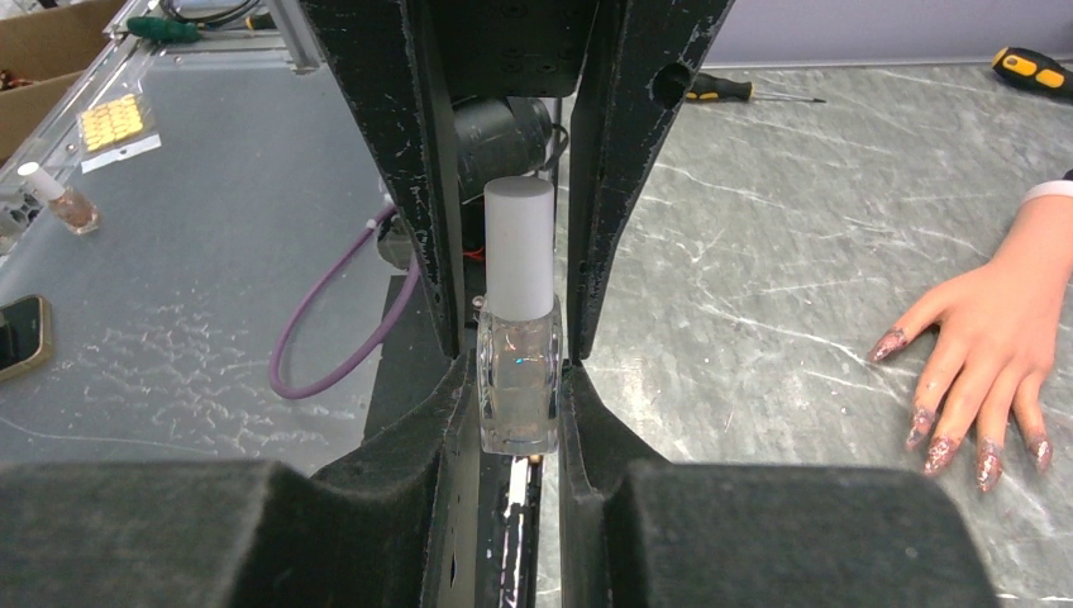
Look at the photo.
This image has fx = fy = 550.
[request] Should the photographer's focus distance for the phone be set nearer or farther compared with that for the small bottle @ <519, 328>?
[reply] farther
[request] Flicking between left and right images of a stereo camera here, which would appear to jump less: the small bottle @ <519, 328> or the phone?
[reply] the phone
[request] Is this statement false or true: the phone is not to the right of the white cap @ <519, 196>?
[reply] true
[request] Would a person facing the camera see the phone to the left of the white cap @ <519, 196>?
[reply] no
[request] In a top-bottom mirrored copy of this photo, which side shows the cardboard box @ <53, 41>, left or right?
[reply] left
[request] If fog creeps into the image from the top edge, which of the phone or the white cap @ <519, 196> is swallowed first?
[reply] the white cap
